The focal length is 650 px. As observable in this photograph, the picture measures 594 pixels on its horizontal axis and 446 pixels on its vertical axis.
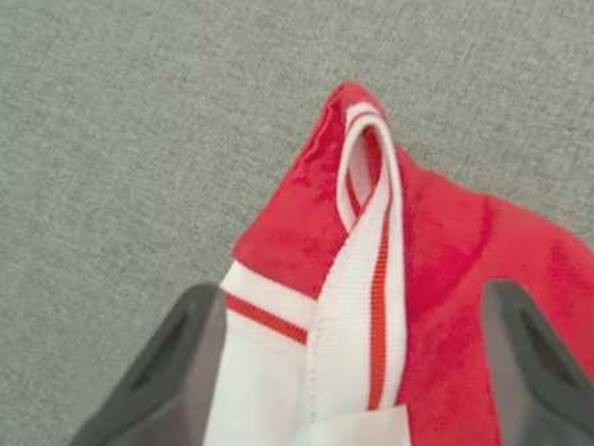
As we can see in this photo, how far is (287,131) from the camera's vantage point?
0.212m

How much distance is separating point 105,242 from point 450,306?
127mm

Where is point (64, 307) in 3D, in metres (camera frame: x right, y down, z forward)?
(-0.080, 0.029, 0.227)

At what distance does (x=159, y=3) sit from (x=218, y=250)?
0.101m

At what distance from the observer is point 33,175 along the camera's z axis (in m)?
0.247

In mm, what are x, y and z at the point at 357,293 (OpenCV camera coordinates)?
(14, 16, 149)

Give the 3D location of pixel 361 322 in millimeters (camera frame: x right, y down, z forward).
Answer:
(15, 23, 147)

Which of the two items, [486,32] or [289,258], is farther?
[486,32]

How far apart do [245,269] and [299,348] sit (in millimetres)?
24

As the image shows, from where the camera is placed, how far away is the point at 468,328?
0.490ft

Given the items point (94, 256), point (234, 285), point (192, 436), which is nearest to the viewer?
point (192, 436)

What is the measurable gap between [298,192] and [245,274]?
25 mm

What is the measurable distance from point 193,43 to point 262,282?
0.109 meters

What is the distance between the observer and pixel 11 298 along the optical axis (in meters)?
0.238

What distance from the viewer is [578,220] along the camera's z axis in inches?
6.76

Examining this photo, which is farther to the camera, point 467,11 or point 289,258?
point 467,11

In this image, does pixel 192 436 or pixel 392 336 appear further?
pixel 392 336

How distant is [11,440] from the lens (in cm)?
22.8

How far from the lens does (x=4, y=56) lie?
27.0cm

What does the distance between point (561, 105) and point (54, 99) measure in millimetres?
180

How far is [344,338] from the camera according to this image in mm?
147

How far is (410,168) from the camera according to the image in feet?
0.563

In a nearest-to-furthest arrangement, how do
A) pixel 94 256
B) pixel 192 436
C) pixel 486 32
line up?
pixel 192 436 → pixel 486 32 → pixel 94 256
